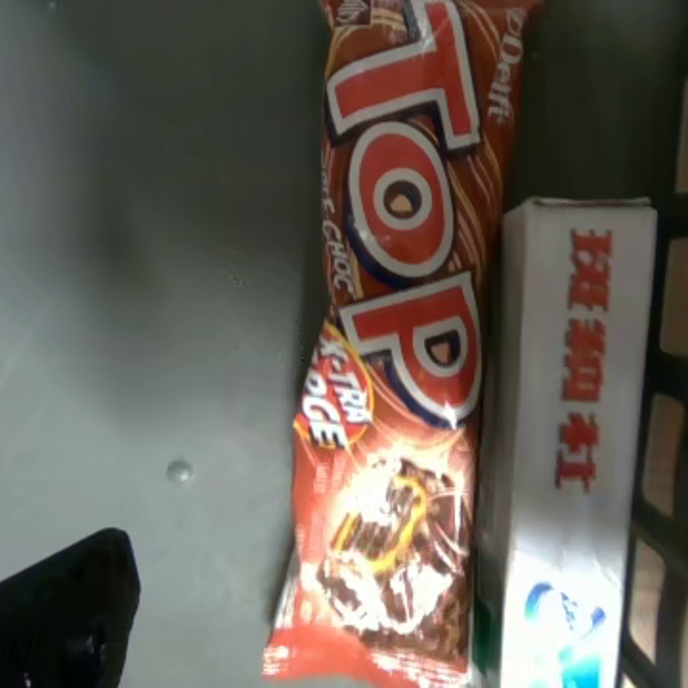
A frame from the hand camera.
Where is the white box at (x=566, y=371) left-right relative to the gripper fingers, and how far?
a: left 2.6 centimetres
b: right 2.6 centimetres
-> b
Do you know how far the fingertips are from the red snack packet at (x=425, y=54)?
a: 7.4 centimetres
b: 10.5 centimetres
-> b
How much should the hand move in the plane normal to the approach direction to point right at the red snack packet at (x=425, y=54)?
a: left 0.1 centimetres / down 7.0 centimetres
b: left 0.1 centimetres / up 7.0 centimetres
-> b
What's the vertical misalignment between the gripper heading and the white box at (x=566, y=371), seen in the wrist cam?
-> Up 1.7 centimetres
